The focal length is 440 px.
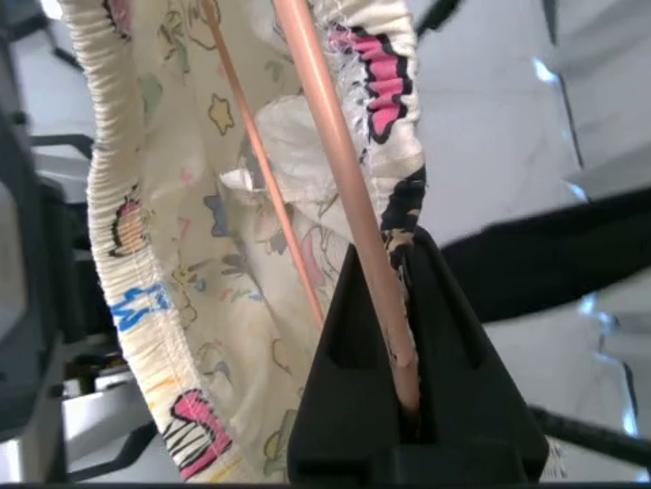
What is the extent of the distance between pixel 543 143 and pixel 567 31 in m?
0.381

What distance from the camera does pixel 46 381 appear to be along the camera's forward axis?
334 mm

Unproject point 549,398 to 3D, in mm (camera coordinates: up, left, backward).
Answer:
(-455, -663, -1253)

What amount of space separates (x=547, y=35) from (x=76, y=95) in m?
1.467

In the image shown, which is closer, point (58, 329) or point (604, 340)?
point (58, 329)

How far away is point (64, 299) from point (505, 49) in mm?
1488

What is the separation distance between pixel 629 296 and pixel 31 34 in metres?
1.730

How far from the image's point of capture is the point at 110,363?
0.829m

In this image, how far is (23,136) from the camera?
0.367 meters

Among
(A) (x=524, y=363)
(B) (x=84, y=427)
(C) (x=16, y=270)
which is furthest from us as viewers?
(A) (x=524, y=363)

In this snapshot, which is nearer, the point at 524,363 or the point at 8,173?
the point at 8,173

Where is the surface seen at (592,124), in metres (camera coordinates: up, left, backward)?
(0.394, -0.872, -1.378)

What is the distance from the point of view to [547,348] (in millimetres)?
1283

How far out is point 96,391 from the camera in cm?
75.1

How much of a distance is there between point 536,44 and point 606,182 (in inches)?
21.05

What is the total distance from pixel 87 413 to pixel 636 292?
4.649ft

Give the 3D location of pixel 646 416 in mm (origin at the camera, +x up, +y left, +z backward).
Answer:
(-531, -991, -1286)

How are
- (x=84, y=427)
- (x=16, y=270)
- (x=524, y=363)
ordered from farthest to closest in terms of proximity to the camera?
1. (x=524, y=363)
2. (x=84, y=427)
3. (x=16, y=270)

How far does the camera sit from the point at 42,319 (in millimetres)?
341

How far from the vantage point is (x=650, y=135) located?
1.206 m

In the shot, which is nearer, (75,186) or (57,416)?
(57,416)

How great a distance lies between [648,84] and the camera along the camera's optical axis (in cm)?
119.2

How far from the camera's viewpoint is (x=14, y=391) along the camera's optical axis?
1.055 ft
